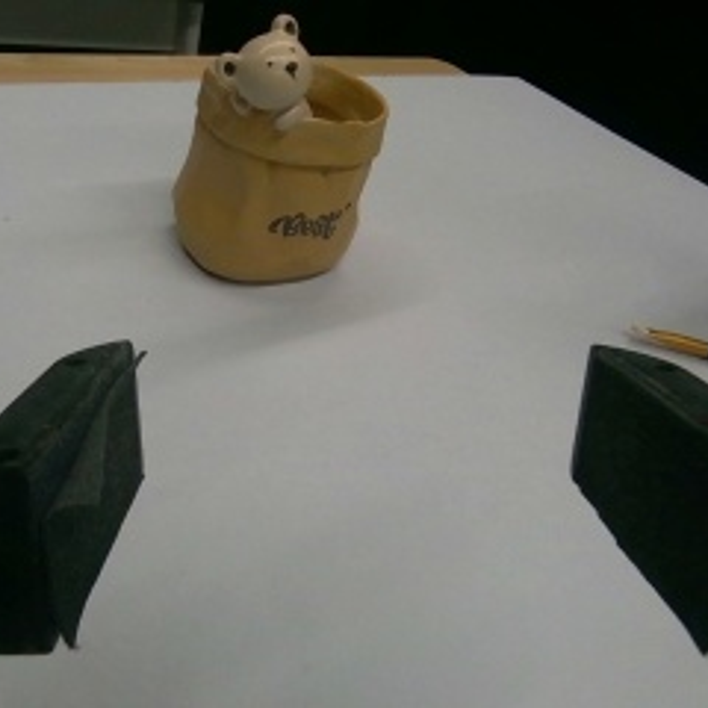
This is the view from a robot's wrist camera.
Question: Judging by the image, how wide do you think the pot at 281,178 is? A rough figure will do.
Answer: 7cm

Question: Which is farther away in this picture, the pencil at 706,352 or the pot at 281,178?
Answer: the pencil

